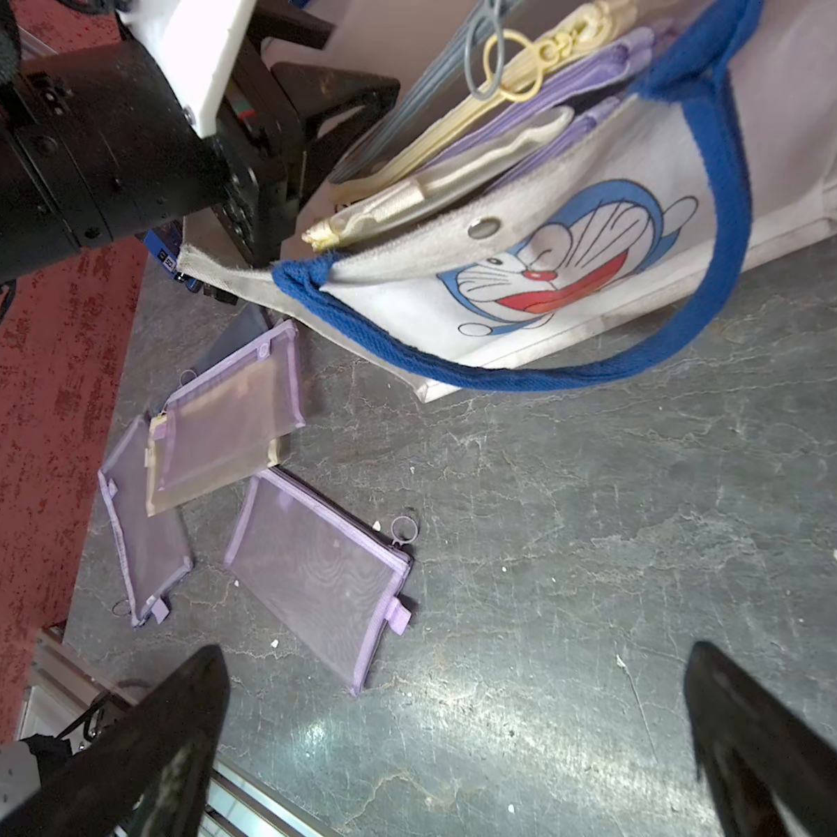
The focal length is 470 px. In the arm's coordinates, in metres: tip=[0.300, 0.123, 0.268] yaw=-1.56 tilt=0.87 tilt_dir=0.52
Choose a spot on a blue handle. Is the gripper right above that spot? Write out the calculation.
Blue handle: at (685, 79)
Where the gripper would land: (643, 588)
Offset right in the image ≈ 0.058 m
Offset up in the image ≈ 0.145 m
Image right, in the arm's axes = (cos(yaw), sin(yaw)) = (cos(-1.56), sin(-1.56)) = (0.011, -1.000)
Image up, in the arm's axes = (-sin(yaw), cos(yaw)) = (1.000, 0.011)
Move = offset right · image right + offset up · image up = 0.058 · (0.011, -1.000) + 0.145 · (1.000, 0.011) = (0.146, -0.056) m
Target = tip + move = (0.300, 0.123) + (0.146, -0.056) = (0.446, 0.067) m
Length of the move = √(0.146² + (-0.056)²) = 0.156 m
Lined up (within 0.02 m)? 0.156 ≥ 0.02, so no
